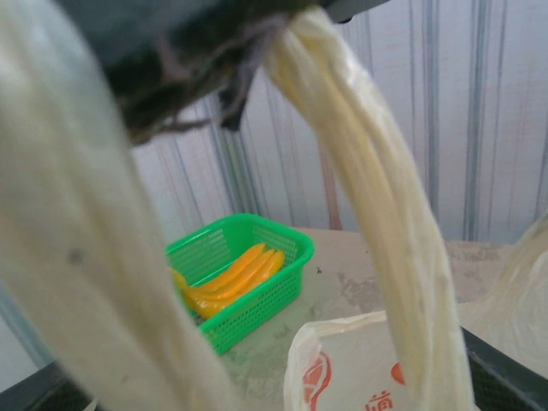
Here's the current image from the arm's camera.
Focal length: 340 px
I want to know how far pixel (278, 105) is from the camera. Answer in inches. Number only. 30.5
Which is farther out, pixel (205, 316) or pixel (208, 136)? pixel (208, 136)
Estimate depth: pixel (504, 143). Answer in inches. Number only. 23.5
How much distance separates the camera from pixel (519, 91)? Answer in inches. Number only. 21.9
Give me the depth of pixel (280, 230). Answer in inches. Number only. 25.1
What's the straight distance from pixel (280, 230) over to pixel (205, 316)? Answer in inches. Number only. 8.1
